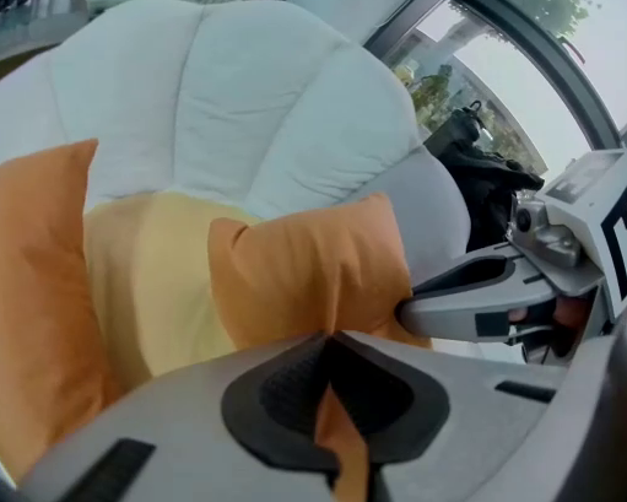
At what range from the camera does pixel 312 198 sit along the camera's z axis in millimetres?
307

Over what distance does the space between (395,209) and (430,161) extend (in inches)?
4.66

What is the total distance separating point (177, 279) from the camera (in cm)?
20.2

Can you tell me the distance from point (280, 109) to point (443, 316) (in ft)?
1.105

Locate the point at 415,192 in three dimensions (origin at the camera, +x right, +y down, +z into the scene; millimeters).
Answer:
(163, -95, 265)

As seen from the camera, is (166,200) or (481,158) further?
(481,158)

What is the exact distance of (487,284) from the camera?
0.280 ft

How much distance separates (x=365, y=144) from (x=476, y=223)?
249 mm

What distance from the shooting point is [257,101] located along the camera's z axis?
0.233 meters

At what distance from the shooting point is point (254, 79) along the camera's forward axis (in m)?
0.212

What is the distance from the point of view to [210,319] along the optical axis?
0.200 m

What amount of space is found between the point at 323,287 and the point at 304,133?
0.866 ft

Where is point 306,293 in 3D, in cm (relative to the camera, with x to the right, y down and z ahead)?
(-0.5, 2.7, 11.7)

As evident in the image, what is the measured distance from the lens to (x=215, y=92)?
0.210 meters

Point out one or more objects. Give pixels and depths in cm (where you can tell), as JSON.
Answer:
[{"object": "small cushion", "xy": [306, 276]}, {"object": "backrest", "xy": [220, 104], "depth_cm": 22.2}]

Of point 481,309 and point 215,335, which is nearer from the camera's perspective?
point 481,309

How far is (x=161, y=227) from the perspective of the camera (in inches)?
8.67

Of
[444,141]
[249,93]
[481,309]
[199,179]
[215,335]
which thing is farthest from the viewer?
[444,141]
